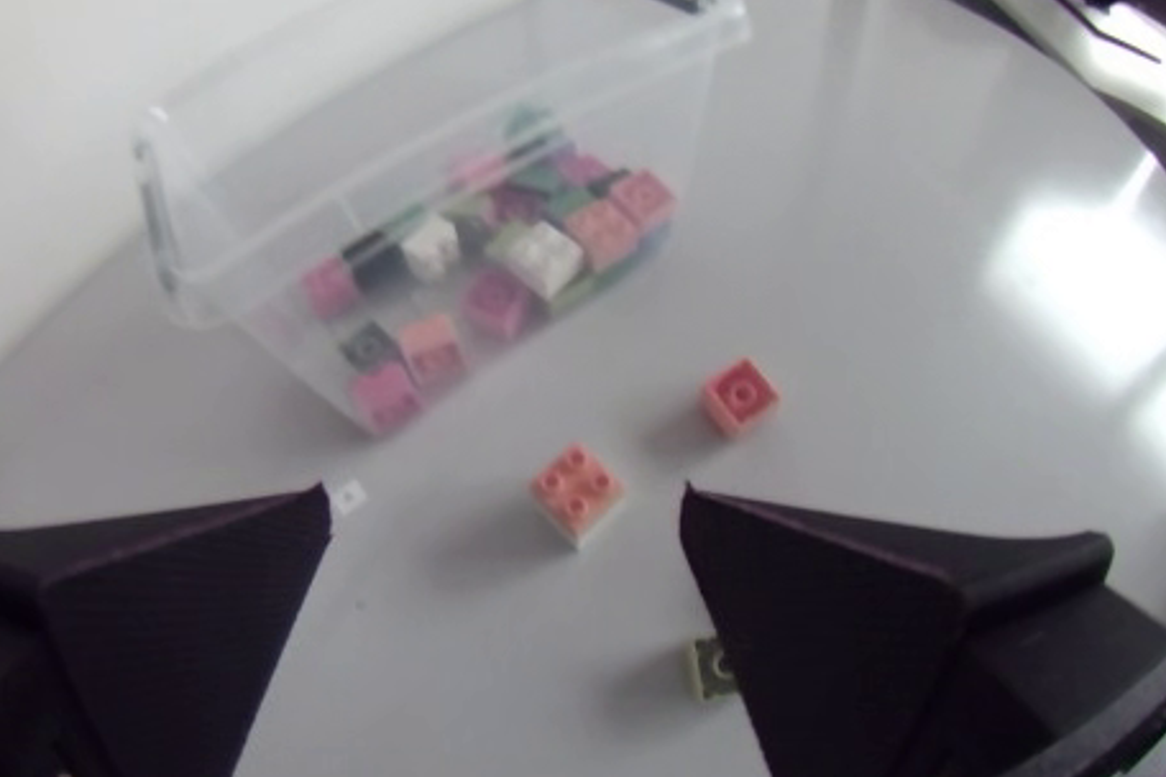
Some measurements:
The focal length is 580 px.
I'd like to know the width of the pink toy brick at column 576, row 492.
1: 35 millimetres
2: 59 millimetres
1
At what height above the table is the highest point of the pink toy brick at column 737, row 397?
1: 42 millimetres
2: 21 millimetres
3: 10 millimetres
2
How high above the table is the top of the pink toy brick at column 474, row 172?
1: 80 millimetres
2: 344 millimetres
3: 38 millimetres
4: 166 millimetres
4
